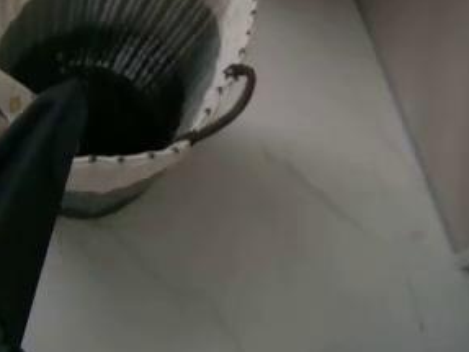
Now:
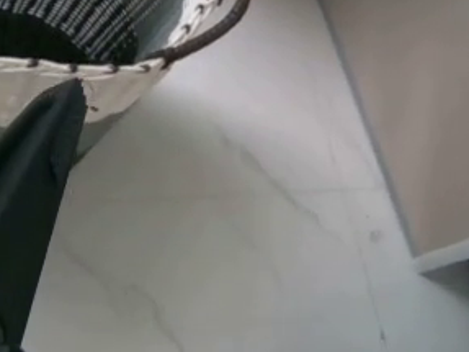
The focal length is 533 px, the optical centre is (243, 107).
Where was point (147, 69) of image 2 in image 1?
[177, 151]
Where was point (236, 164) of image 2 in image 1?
[282, 179]
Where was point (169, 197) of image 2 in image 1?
[223, 214]
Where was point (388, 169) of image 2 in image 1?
[430, 171]
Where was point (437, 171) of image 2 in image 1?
out of view
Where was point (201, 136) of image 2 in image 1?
[250, 157]
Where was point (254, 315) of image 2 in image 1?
[300, 312]
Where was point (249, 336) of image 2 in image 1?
[296, 330]
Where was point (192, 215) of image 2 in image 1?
[243, 228]
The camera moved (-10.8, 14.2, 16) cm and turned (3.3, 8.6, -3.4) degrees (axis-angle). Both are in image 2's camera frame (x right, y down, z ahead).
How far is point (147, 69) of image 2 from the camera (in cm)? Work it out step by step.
Same point in image 1: (177, 151)
Lens distortion: small
Corrected for the turn = (177, 151) rotated by (-3.3, -8.6, 3.4) degrees = (89, 177)
Parallax in y = 177 − 69 = 108 px
Pixels from centre = 177 − 107 = 70 px
Depth = (focal length × move down − pixels from centre × move ahead) / parallax = (533 × 14.2 − 70 × 16) / 108 = (7568.6 − 1120) / 108 = 6448.6 / 108 = 59.7 cm
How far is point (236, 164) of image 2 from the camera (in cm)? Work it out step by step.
Same point in image 1: (282, 179)
Lens distortion: small
Corrected for the turn = (282, 179) rotated by (-3.3, -8.6, 3.4) degrees = (197, 210)
Parallax in y = 210 − 164 = 46 px
Pixels from centre = 210 − 107 = 103 px
Depth = (focal length × move down − pixels from centre × move ahead) / parallax = (533 × 14.2 − 103 × 16) / 46 = (7568.6 − 1648) / 46 = 5920.6 / 46 = 128.7 cm
